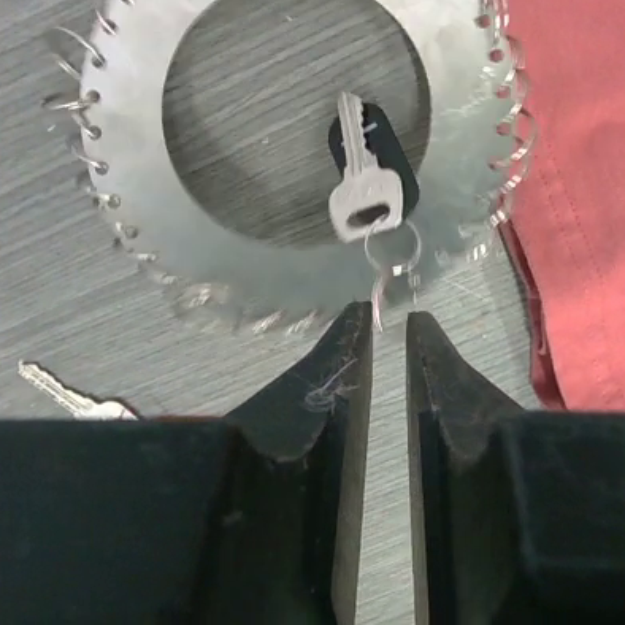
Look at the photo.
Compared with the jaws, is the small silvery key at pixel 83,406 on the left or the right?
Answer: Left.
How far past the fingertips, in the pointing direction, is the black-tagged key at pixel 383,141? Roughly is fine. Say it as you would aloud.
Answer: Eight centimetres.
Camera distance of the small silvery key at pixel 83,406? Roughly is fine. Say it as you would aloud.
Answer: Twenty-five centimetres.
